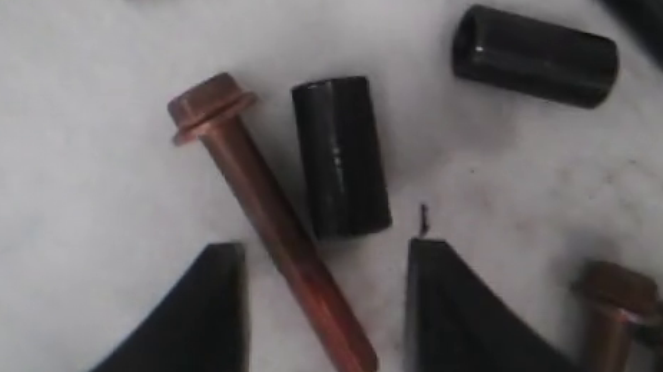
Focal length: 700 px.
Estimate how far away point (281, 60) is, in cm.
15.2
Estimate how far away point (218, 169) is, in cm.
14.9
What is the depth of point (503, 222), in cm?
15.9
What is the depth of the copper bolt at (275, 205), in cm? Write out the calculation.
True size ≈ 6.0 cm
Edge pixels: (193, 89), (362, 326)
Size in pixels = √((362 - 193)² + (326 - 89)²) = 291 px
Depth = focal length · true size / size in pixels = 700 · 6.0 / 291 = 14.4 cm
